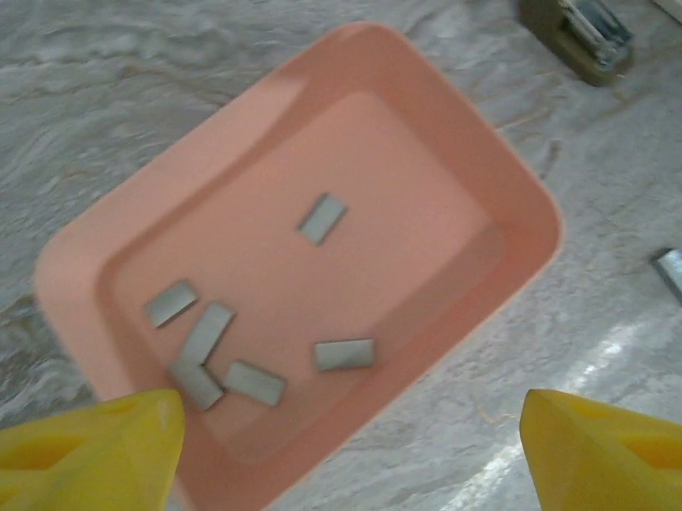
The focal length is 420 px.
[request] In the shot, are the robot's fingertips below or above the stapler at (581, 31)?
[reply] below
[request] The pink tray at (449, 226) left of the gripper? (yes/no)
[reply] no
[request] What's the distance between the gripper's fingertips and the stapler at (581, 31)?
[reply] 21.9 cm
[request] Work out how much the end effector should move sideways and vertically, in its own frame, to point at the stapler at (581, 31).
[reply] right: 11.4 cm, up: 8.4 cm
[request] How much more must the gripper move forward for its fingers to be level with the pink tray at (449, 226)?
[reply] 12.3 cm
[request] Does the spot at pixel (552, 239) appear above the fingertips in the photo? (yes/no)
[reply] yes
